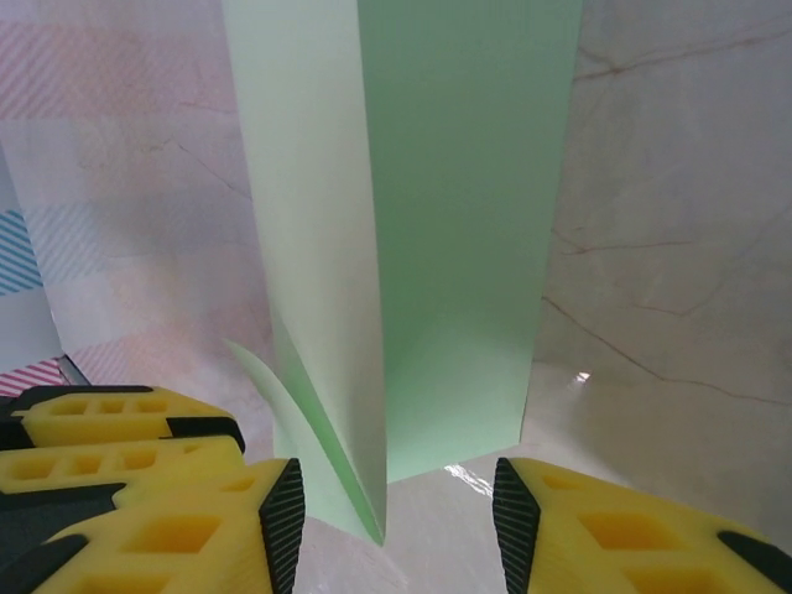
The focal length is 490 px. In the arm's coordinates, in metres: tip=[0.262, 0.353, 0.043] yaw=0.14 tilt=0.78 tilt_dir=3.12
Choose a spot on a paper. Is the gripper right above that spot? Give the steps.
Paper: at (470, 186)
Going straight down, the gripper lands at: (481, 421)
Gap right in the picture ≈ -0.004 m
Gap up in the picture ≈ 0.053 m
Picture right, in the arm's axes = (cos(yaw), sin(yaw)) = (cos(0.14), sin(0.14)) = (0.990, 0.140)
Picture up, in the arm's axes = (-sin(yaw), cos(yaw)) = (-0.140, 0.990)
Move = gap right * picture right + gap up * picture up = -0.004 * (0.990, 0.140) + 0.053 * (-0.140, 0.990) = (-0.011, 0.052) m
Target = tip + move = (0.262, 0.353) + (-0.011, 0.052) = (0.251, 0.405) m
Length of the move = sqrt((-0.011)^2 + 0.052^2) = 0.053 m
Lined up (within 0.02 m)? 0.053 >= 0.02, so no
